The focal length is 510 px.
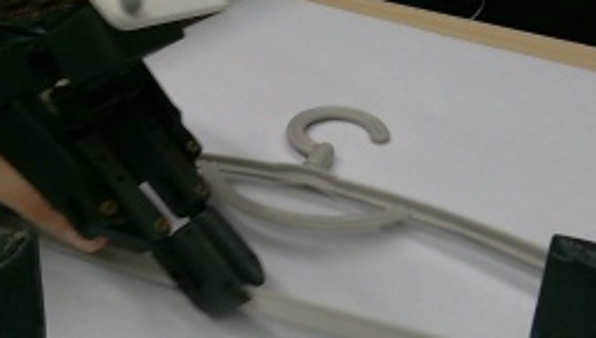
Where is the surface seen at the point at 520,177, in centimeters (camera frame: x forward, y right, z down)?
(30.3, 12.5, 0.5)

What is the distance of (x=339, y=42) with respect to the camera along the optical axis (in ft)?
1.507

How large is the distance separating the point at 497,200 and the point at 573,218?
1.43 inches

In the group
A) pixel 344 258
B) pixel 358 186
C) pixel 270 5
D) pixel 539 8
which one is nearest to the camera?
pixel 344 258

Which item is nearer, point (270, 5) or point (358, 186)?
point (358, 186)

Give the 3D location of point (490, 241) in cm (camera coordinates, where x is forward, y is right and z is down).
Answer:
(25.8, 9.3, 3.6)

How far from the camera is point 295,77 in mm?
409

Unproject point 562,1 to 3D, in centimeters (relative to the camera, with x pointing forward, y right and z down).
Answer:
(154.3, 72.9, -46.5)

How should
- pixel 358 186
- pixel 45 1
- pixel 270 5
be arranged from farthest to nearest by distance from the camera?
pixel 270 5 > pixel 45 1 > pixel 358 186

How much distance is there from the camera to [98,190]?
7.14 inches

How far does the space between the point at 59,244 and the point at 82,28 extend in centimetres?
14.0

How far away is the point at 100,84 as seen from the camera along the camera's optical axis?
19.8 cm

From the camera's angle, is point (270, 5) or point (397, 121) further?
point (270, 5)

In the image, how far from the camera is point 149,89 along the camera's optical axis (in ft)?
0.734

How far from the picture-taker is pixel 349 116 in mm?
356

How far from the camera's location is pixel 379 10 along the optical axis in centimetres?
58.2

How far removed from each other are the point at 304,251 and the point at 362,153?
0.304 ft

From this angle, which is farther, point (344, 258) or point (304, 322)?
point (344, 258)

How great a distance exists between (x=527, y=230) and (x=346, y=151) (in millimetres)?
111

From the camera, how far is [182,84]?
405mm

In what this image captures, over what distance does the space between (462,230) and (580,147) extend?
11.5 cm

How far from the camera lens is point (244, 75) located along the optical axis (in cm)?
41.7

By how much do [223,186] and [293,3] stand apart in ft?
1.025
